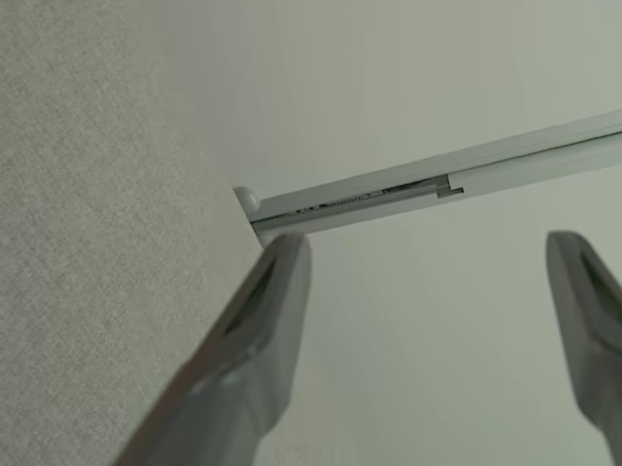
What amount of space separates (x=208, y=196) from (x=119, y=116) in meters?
0.092

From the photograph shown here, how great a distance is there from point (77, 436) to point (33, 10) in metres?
0.165

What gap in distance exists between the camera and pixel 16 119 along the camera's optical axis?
23.7cm

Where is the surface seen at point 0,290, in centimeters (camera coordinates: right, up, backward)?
(-9.6, -1.7, -21.6)

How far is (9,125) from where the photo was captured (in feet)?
0.766

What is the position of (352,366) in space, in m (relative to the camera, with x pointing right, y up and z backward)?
(0.065, -0.201, -0.942)

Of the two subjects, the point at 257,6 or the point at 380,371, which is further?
the point at 380,371

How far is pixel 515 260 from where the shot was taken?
798 mm

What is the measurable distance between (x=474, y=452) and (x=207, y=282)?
80.6 centimetres

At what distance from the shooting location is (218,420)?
0.264 feet

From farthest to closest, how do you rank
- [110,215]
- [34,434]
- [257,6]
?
[257,6]
[110,215]
[34,434]

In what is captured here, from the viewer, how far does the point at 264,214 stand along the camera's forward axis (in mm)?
819

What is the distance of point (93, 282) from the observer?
10.13 inches

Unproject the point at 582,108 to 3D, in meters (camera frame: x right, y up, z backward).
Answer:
(0.324, 0.147, -0.671)

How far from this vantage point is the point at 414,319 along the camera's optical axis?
34.52 inches

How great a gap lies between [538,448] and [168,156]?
0.876m

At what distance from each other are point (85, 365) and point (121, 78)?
145 mm

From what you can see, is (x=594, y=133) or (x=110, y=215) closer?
(x=110, y=215)

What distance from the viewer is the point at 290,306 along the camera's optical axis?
3.87 inches

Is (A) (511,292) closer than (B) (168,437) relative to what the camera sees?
No

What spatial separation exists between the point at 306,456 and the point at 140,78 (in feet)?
0.849

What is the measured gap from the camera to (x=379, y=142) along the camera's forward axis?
73.8 centimetres

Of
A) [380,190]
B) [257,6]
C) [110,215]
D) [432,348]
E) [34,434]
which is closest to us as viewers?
[34,434]
